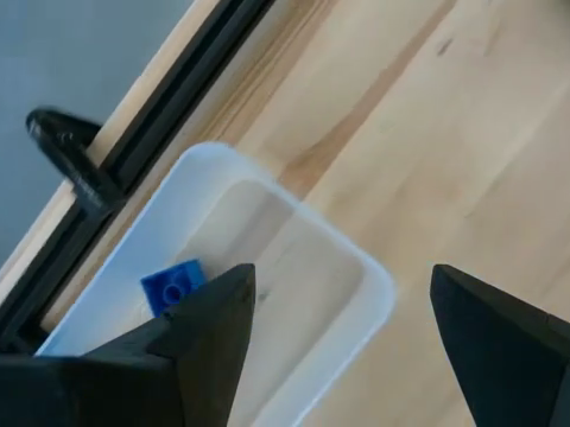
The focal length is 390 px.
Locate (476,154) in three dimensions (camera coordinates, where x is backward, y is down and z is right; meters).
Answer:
(-0.232, -0.037, 0.120)

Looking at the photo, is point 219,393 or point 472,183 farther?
point 472,183

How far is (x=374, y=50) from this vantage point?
243 millimetres

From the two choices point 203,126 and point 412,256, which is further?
point 203,126

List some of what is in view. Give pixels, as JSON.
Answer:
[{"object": "clear tray", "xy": [289, 254]}]

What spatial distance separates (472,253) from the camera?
0.761 feet

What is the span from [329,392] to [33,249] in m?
0.22

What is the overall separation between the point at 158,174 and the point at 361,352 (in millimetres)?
178

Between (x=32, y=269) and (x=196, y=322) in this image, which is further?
(x=32, y=269)

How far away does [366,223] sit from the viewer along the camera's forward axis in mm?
243

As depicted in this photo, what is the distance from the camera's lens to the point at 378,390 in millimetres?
241

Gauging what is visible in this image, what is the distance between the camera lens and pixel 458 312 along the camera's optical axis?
0.287 feet

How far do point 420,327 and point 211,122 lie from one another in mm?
190

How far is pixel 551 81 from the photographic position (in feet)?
0.74

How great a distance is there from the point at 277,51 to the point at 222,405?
0.23 meters

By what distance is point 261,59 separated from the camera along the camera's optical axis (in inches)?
10.04

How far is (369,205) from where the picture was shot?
0.24 meters

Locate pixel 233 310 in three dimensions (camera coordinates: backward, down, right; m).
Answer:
(-0.082, 0.021, -0.011)
